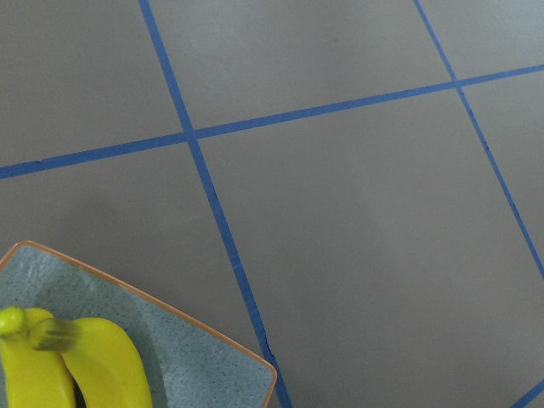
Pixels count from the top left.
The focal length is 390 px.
Input: Which sits further from the lens, the spot at (293, 383) or the spot at (370, 181)?
A) the spot at (293, 383) B) the spot at (370, 181)
Output: B) the spot at (370, 181)
Input: Give me the range from the camera to the spot at (337, 275).
A) 63 cm B) 42 cm C) 97 cm D) 27 cm
Output: B) 42 cm
Input: Which of the two, the spot at (116, 53) or the spot at (479, 248), is further from the camera?
A) the spot at (479, 248) B) the spot at (116, 53)
Output: A) the spot at (479, 248)
Input: So how far away from us is the spot at (258, 320) in this picture?
A) 37 cm B) 13 cm C) 22 cm D) 64 cm
Output: A) 37 cm
